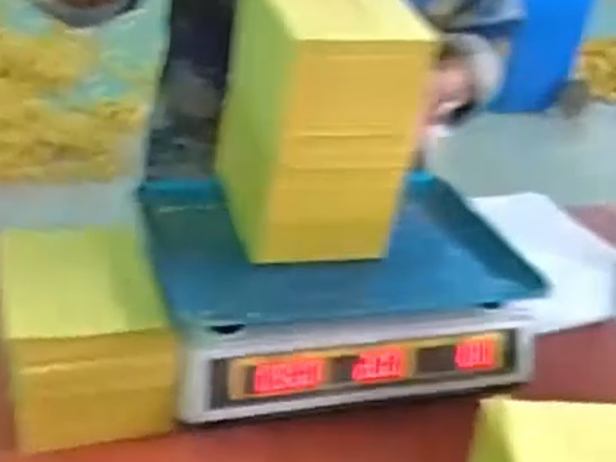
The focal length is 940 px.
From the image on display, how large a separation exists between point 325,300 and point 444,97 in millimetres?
397

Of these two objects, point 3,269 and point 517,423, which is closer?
point 517,423

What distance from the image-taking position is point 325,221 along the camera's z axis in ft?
2.56

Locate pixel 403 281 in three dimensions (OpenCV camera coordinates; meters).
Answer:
(0.086, 0.046, 0.849)

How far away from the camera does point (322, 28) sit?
705 mm

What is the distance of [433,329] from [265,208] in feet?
0.59

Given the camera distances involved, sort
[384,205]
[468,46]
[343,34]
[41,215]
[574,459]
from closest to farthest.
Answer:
[574,459] → [343,34] → [384,205] → [468,46] → [41,215]

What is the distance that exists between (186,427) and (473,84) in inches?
24.07

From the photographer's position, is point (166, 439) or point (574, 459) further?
point (166, 439)

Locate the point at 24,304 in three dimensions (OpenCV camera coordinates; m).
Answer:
(-0.205, 0.053, 0.680)

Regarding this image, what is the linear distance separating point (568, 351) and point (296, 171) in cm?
39.6

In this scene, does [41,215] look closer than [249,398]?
No

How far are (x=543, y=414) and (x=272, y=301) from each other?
34.4cm

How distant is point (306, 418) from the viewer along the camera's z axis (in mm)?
746

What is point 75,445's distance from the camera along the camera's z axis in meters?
0.68

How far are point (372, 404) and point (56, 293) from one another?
0.27 metres

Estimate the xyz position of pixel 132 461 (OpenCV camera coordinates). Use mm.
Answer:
(-130, 171, 702)

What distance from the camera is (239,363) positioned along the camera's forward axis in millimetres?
722

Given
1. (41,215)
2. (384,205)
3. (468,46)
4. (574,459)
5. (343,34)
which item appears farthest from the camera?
(41,215)

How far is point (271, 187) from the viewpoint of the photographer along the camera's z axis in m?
0.75

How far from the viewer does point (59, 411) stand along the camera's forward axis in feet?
2.22

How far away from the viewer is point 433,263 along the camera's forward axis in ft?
2.85

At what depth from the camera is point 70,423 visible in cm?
68.1
